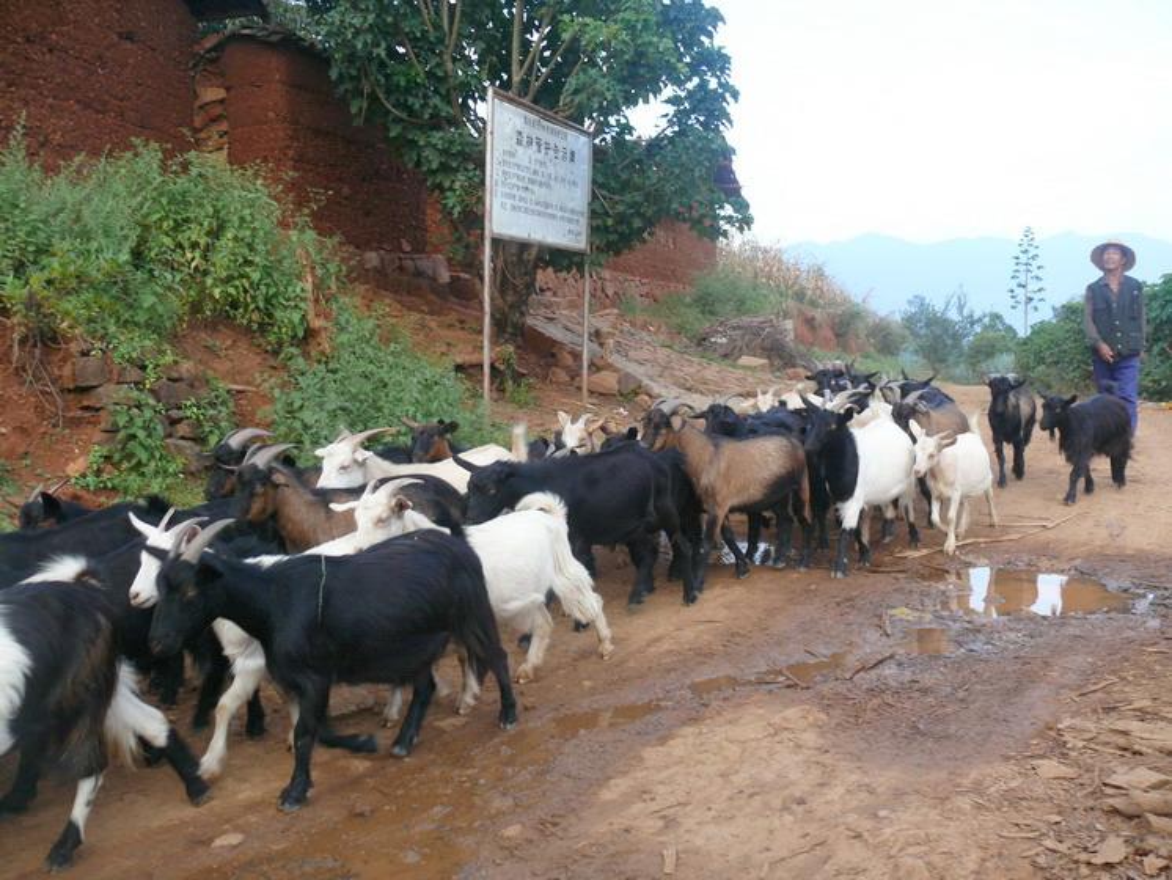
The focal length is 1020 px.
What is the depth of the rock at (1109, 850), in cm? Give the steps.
Opposite edges: (1089, 863), (1124, 838)
Actual span ≈ 14.3 cm
Apparent span = sqrt((1124 - 1089)^2 + (863 - 838)^2) = 43 px
Distance from the camera = focal length * actual span / apparent span = 1020 * 14.3 / 43 = 339.2 cm
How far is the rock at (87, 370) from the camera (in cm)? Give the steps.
Opposite edges: (69, 372), (110, 372)
Actual span ≈ 32.1 cm
Apparent span = 110 - 69 = 41 px
Distance from the camera = focal length * actual span / apparent span = 1020 * 32.1 / 41 = 798.6 cm
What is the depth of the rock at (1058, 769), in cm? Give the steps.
Opposite edges: (1034, 771), (1078, 771)
Actual span ≈ 17.4 cm
Apparent span = 1078 - 1034 = 44 px
Distance from the camera = focal length * actual span / apparent span = 1020 * 17.4 / 44 = 403.4 cm
